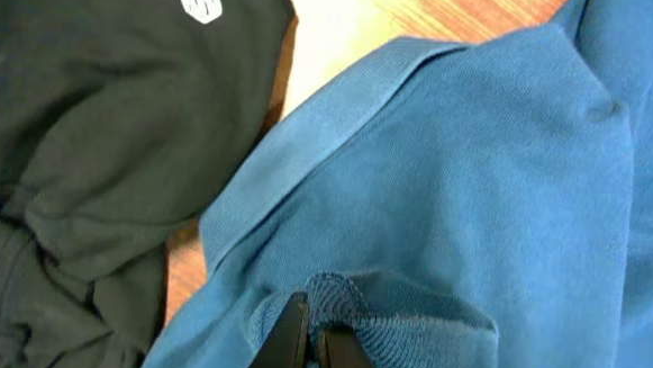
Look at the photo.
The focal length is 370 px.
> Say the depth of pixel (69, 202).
about 17.3 cm
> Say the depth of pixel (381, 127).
about 19.5 cm
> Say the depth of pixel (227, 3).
about 18.1 cm
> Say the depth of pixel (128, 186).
about 17.4 cm
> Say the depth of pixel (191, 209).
about 18.4 cm
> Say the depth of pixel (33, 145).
about 17.4 cm
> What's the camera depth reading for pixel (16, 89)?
about 16.7 cm
